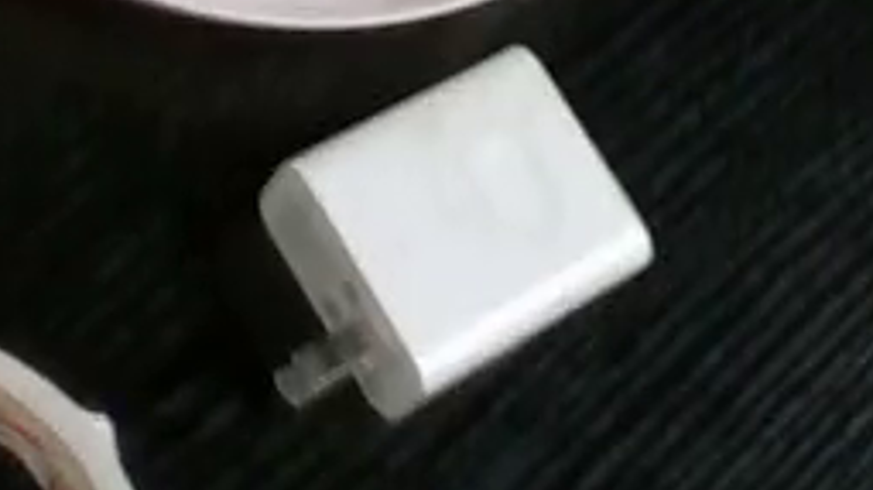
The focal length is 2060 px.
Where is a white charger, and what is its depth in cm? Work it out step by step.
Location: (450, 227)
Opposite edges: (312, 311), (591, 138)
Span in the image = sqrt((591 - 312)^2 + (311 - 138)^2) = 328 px
Physical span ≈ 5.9 cm
Distance = focal length * physical span / span in the image = 2060 * 5.9 / 328 = 37.1 cm
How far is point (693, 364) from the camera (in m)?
0.389
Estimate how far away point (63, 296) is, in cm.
36.5
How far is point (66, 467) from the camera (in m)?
0.340
